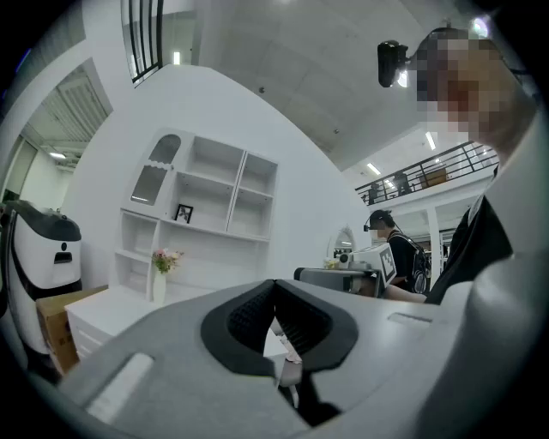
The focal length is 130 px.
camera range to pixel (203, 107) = 1.09m
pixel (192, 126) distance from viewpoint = 1.01m
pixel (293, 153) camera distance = 1.48m
